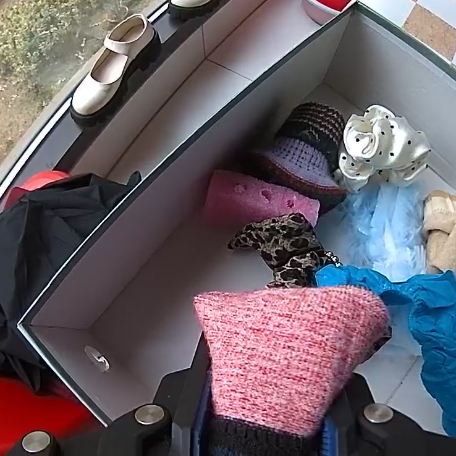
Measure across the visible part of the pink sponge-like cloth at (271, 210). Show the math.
Real size ≈ 7.0 cm
Edge pixels: (205, 195), (316, 221)
Size in pixels = √((316 − 205)² + (221 − 195)²) = 114 px
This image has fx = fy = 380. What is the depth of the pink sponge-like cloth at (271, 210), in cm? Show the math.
Depth = focal length × real size / size in pixels = 380 × 7.0 / 114 = 23.3 cm
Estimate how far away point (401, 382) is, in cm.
25.5
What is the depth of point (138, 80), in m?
0.713
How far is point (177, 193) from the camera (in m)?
0.215
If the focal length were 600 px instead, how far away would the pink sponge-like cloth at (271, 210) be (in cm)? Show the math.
Depth = focal length × real size / size in pixels = 600 × 7.0 / 114 = 36.8 cm
